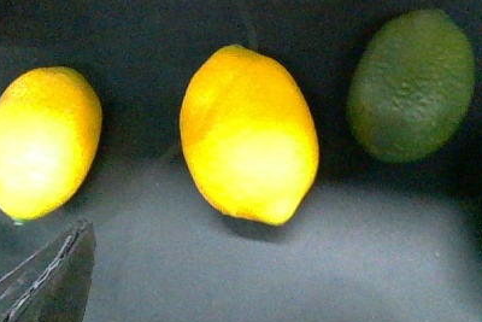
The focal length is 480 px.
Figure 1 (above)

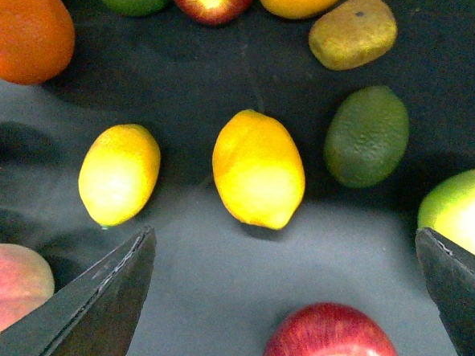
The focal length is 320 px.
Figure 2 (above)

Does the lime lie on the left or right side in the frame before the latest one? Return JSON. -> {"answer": "right"}
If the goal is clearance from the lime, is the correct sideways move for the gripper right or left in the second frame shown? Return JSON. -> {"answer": "left"}
